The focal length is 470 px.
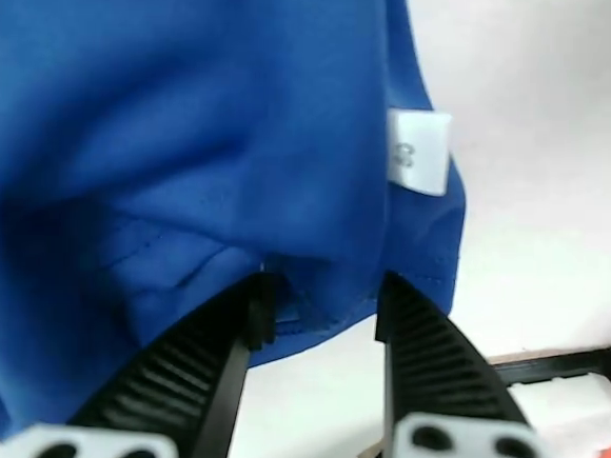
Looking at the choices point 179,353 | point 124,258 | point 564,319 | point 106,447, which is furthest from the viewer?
point 564,319

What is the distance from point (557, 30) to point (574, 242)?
0.067 meters

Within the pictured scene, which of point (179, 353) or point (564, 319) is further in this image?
point (564, 319)

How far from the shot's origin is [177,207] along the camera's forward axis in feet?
0.392

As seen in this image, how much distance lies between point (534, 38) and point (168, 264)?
108 mm

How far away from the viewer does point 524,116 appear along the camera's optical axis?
0.123 metres

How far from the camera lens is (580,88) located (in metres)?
0.120

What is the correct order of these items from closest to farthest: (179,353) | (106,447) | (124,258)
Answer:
(106,447) → (179,353) → (124,258)

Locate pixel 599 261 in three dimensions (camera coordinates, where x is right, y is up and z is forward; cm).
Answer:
(9.4, -1.0, 15.4)

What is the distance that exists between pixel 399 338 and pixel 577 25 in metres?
0.083

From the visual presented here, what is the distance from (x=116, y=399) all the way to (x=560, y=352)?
160mm

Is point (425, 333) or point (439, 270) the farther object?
point (439, 270)

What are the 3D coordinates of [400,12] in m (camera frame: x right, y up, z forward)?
(0.021, 0.047, 0.102)

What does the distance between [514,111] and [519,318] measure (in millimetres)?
78

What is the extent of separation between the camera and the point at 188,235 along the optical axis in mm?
129

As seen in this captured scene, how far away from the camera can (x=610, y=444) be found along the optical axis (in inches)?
7.46

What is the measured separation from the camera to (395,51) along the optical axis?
108mm

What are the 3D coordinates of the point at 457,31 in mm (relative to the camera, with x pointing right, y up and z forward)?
(35, 45, 109)

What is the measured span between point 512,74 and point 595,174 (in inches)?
1.68

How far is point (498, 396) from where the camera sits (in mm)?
87

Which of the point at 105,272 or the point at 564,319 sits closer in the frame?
the point at 105,272

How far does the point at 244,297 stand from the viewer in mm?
120

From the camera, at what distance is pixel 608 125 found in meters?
0.127
